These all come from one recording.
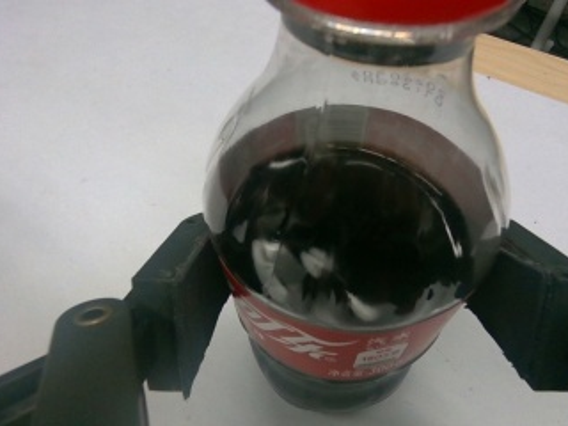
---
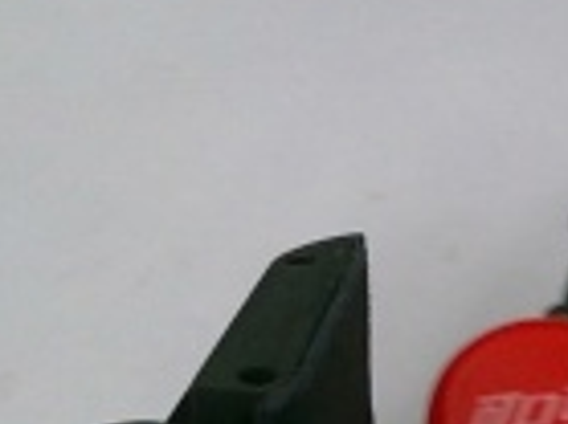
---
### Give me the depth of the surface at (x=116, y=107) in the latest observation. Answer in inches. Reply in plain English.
About 15.8 inches from the camera.

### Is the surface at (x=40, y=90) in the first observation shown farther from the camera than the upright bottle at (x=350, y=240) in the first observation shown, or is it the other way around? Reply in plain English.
The surface at (x=40, y=90) in the first observation shown is the more distant one.

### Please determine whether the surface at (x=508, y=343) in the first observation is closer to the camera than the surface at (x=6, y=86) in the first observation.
Yes

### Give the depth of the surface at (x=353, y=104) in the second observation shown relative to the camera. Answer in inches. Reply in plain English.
It's about 15.6 inches away.

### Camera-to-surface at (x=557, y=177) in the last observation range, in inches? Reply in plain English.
The surface at (x=557, y=177) in the last observation sits about 14.3 inches away.

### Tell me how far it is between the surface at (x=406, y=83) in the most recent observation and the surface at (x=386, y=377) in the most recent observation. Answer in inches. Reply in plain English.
I get 5.8 inches.

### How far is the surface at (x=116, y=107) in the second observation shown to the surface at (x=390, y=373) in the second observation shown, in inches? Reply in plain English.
Close to 6.6 inches.

